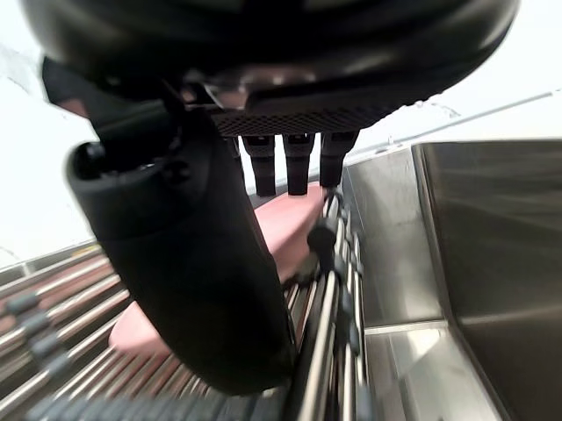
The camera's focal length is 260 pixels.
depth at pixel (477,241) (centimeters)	19.8
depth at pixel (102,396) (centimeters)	14.0
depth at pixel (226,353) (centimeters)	6.7
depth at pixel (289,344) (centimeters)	7.3
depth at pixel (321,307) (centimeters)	9.5
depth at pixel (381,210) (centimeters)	26.6
